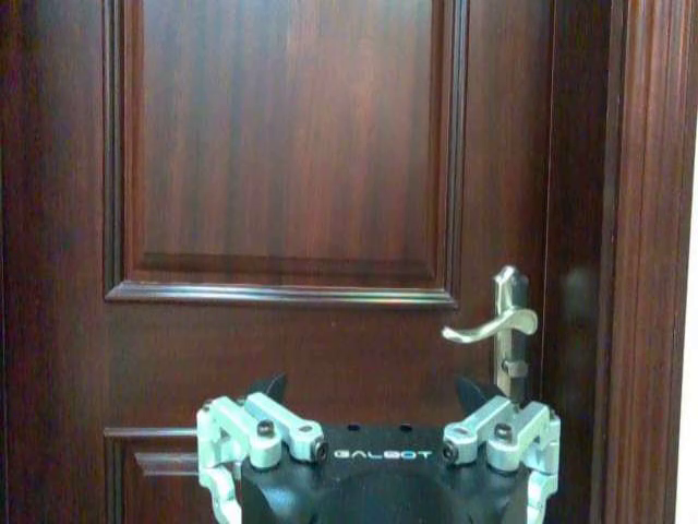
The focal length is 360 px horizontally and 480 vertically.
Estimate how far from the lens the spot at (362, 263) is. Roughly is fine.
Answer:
45 cm.
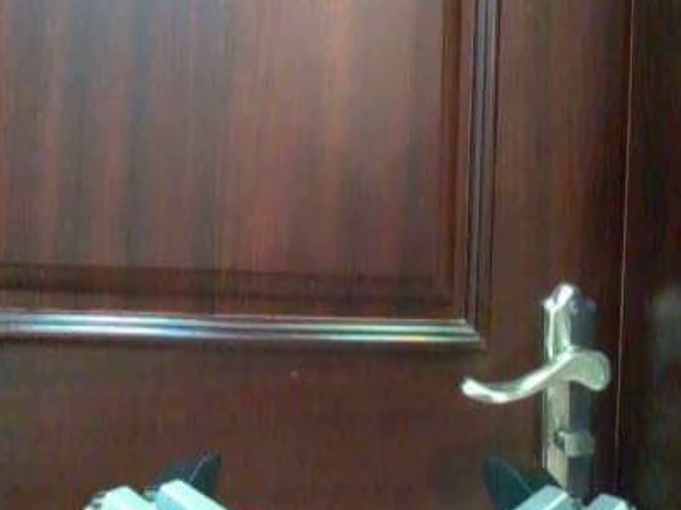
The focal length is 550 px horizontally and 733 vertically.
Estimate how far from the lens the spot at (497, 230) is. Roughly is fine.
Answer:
46 cm.
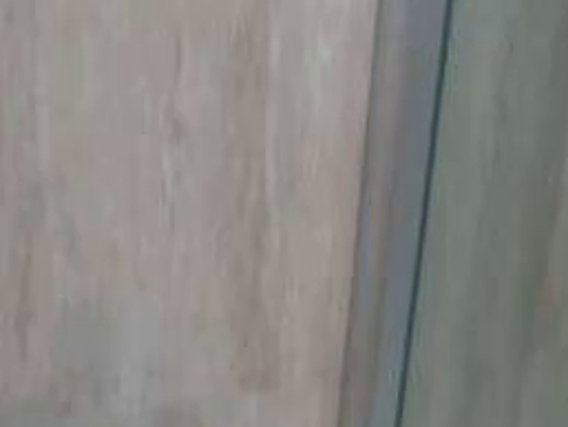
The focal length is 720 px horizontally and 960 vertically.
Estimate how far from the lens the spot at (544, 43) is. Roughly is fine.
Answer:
52 cm.
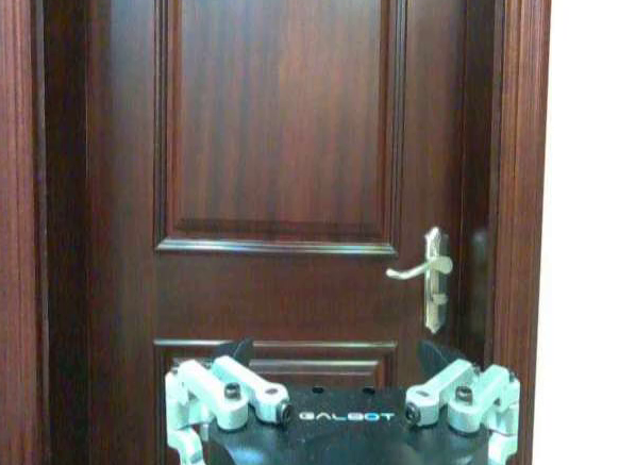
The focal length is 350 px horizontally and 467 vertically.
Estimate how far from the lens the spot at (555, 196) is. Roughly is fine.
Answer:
52 cm.
